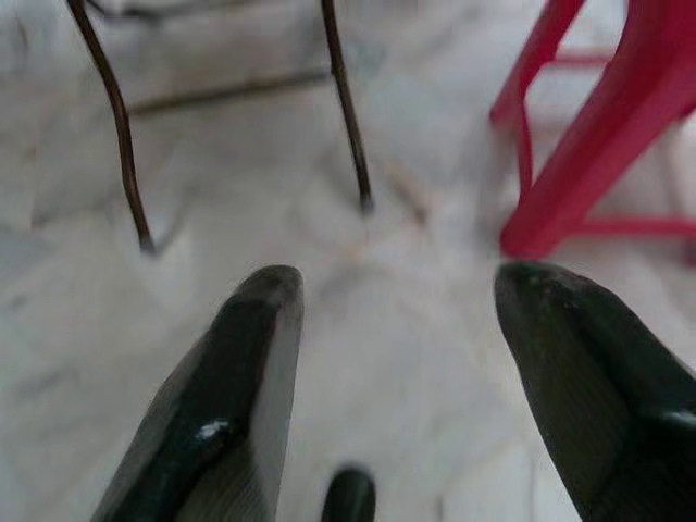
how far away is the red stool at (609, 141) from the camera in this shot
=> about 520mm
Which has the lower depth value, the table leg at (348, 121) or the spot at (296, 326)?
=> the spot at (296, 326)
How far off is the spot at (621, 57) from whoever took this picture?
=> about 487mm
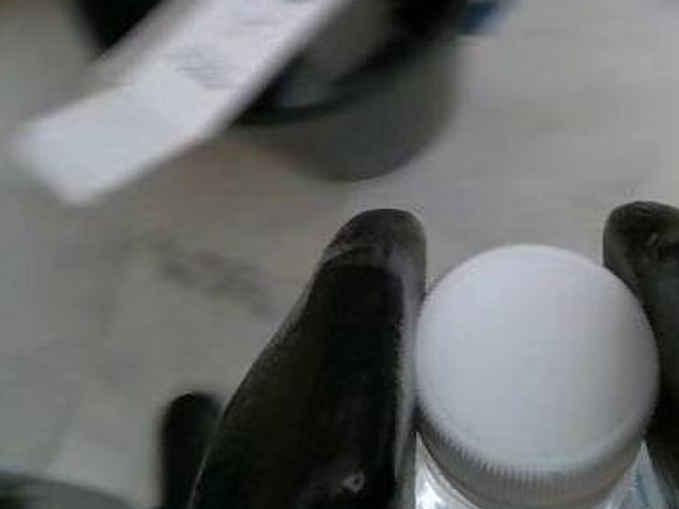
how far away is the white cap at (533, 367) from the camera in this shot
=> about 76mm
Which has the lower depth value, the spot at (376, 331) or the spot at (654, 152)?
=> the spot at (376, 331)
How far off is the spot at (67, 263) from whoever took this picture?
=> about 811mm
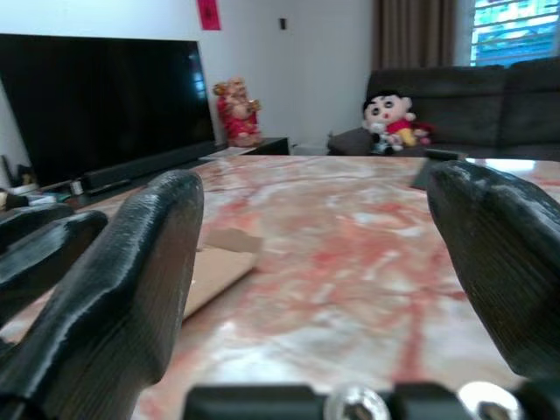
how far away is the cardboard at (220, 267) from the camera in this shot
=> about 424mm
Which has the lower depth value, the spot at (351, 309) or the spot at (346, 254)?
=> the spot at (351, 309)
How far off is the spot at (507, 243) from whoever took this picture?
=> about 67mm
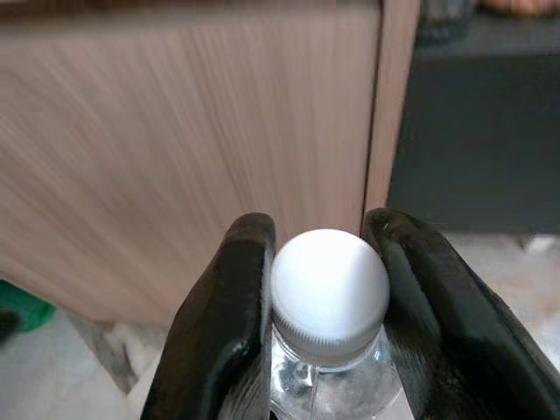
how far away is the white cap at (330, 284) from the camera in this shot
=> about 76mm
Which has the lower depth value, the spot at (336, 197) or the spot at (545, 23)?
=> the spot at (336, 197)
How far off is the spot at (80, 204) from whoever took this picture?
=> about 357mm
